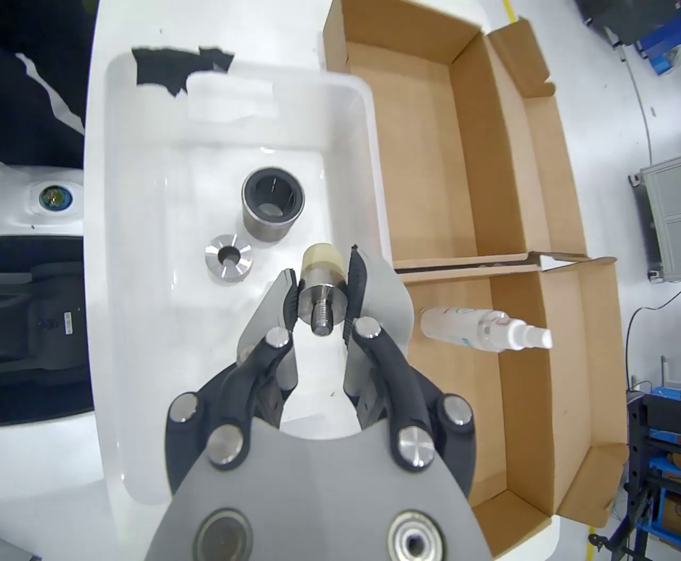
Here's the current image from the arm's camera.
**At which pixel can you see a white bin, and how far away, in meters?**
(142, 297), 0.224 m

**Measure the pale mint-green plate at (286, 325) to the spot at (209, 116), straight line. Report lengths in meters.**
No pale mint-green plate in view.

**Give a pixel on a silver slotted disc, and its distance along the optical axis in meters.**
(229, 257), 0.220 m

